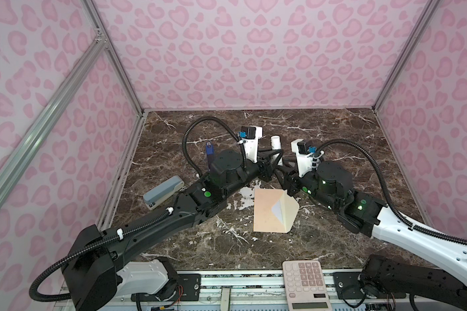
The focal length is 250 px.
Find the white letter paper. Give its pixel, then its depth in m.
(276, 208), 0.902 m
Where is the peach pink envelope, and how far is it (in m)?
(274, 212), 0.902 m
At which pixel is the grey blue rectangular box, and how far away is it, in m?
(152, 198), 0.877 m
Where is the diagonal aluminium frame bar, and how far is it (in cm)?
(52, 113), 68.1 cm
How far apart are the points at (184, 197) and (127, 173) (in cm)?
59.4
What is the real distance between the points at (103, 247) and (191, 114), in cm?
82.6
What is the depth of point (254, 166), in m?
0.63
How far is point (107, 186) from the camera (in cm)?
101.4
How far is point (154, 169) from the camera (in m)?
1.02
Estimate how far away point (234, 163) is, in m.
0.54
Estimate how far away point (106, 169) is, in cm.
100.9
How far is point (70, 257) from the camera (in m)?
0.39
